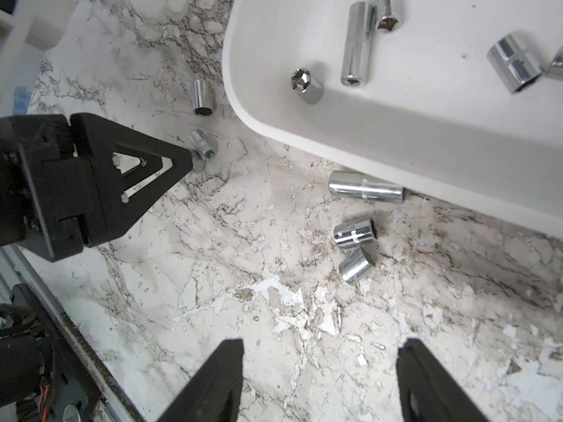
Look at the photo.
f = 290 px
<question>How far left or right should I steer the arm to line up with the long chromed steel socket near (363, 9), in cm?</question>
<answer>right: 3.1 centimetres</answer>
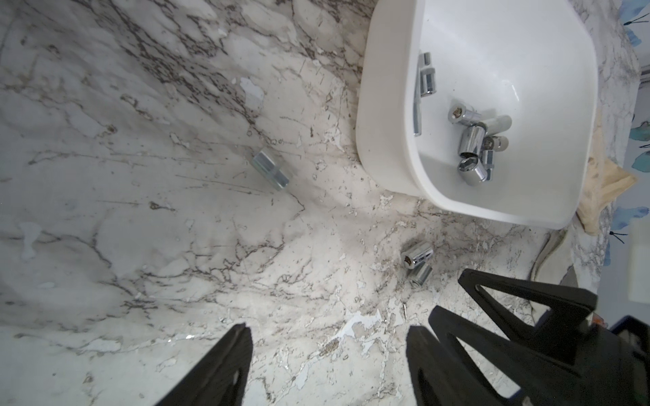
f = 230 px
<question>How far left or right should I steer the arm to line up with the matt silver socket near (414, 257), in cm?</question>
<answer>right: 7.5 centimetres</answer>
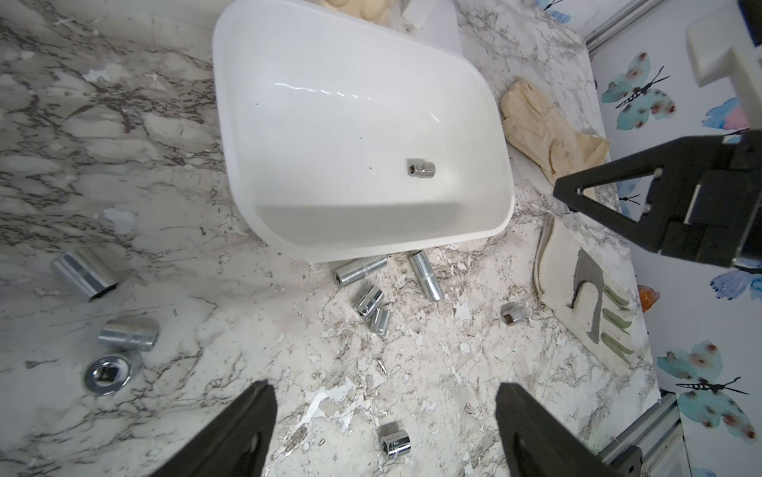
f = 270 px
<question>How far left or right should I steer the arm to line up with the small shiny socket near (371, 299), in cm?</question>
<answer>left: 1.1 centimetres</answer>
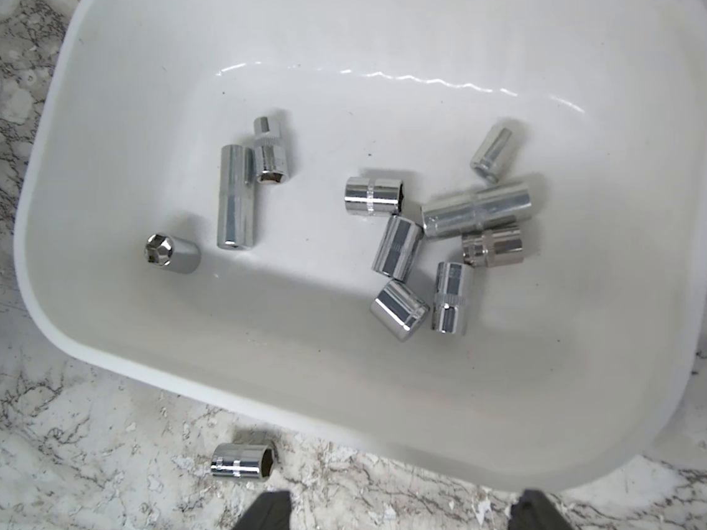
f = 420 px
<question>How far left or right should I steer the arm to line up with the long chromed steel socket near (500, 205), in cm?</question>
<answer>right: 4.8 centimetres</answer>
